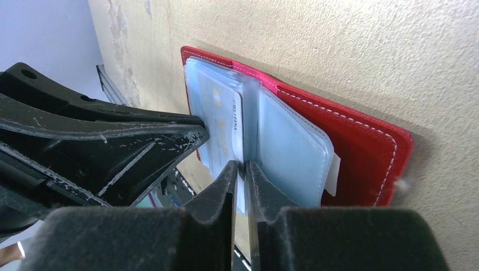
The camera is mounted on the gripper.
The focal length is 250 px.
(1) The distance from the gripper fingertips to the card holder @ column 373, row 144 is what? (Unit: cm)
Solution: 7.9cm
